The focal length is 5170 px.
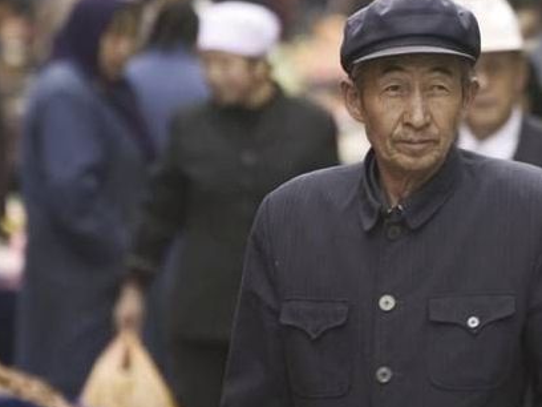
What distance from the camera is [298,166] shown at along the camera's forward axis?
49.5 feet

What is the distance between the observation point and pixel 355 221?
8745 mm

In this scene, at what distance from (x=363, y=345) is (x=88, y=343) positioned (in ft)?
29.5

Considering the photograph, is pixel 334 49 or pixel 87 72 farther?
pixel 334 49

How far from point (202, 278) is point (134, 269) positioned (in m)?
0.38

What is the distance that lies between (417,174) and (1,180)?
1205cm

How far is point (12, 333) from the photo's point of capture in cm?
1910

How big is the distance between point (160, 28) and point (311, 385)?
35.5 feet

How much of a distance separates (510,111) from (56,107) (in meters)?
4.03

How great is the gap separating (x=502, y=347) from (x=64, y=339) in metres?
9.06

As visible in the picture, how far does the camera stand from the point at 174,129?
50.5 feet

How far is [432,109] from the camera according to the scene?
8.64 metres

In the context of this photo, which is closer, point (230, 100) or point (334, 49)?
point (230, 100)

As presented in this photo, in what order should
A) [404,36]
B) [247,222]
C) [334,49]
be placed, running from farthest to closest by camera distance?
[334,49] → [247,222] → [404,36]

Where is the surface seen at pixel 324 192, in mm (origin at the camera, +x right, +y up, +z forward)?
(92, 19, 8874)

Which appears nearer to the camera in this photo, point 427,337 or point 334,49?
point 427,337

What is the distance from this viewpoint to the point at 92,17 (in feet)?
56.8

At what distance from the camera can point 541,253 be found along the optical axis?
8.64m

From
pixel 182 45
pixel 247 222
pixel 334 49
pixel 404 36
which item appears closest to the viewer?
pixel 404 36

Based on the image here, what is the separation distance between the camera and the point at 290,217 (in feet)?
29.0

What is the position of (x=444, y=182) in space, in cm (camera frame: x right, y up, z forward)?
(29, 3, 873)

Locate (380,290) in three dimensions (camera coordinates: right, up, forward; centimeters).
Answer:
(18, -15, 862)

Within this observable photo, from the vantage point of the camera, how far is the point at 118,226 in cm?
1760
